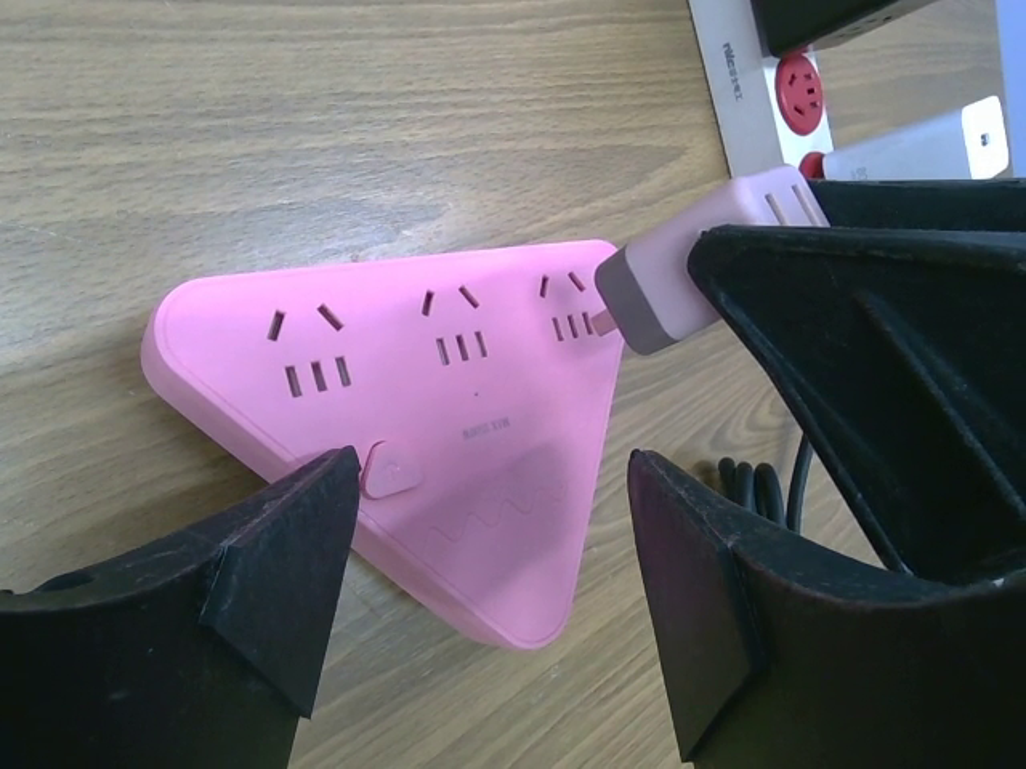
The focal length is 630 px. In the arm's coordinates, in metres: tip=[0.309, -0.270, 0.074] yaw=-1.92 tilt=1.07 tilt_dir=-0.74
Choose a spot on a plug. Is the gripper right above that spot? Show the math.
Plug: pixel (658, 308)
Spot straight below the gripper: (445, 458)
Error right in the image ~ 0.027 m
Error up in the image ~ 0.036 m
Image right, in the arm's axes = (cos(yaw), sin(yaw)) = (cos(-1.92), sin(-1.92)) = (-0.342, -0.940)
Image up, in the arm's axes = (-sin(yaw), cos(yaw)) = (0.940, -0.342)
Move = error right * image right + error up * image up = 0.027 * (-0.342, -0.940) + 0.036 * (0.940, -0.342) = (0.025, -0.038) m
Goal = tip + move = (0.309, -0.270) + (0.025, -0.038) = (0.334, -0.308) m
Length of the move = sqrt(0.025**2 + (-0.038)**2) = 0.045 m
Lined up (within 0.02 m)? 0.045 >= 0.02, so no
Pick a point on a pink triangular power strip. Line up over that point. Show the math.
Pink triangular power strip: pixel (460, 367)
Spot straight below the gripper: (445, 458)
Error right in the image ~ 0.006 m
Error up in the image ~ 0.025 m
Image right, in the arm's axes = (cos(yaw), sin(yaw)) = (cos(-1.92), sin(-1.92)) = (-0.342, -0.940)
Image up, in the arm's axes = (-sin(yaw), cos(yaw)) = (0.940, -0.342)
Move = error right * image right + error up * image up = 0.006 * (-0.342, -0.940) + 0.025 * (0.940, -0.342) = (0.021, -0.014) m
Goal = tip + move = (0.309, -0.270) + (0.021, -0.014) = (0.330, -0.284) m
Length of the move = sqrt(0.021**2 + (-0.014)**2) = 0.025 m
Lined up to begin with (within 0.02 m)? 0.025 >= 0.02, so no
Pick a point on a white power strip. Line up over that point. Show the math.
White power strip: pixel (760, 143)
Spot straight below the gripper: (445, 458)
Error right in the image ~ 0.169 m
Error up in the image ~ 0.138 m
Image right, in the arm's axes = (cos(yaw), sin(yaw)) = (cos(-1.92), sin(-1.92)) = (-0.342, -0.940)
Image up, in the arm's axes = (-sin(yaw), cos(yaw)) = (0.940, -0.342)
Move = error right * image right + error up * image up = 0.169 * (-0.342, -0.940) + 0.138 * (0.940, -0.342) = (0.072, -0.206) m
Goal = tip + move = (0.309, -0.270) + (0.072, -0.206) = (0.381, -0.476) m
Length of the move = sqrt(0.072**2 + (-0.206)**2) = 0.218 m
Lined up to begin with (within 0.02 m)? 0.218 >= 0.02, so no
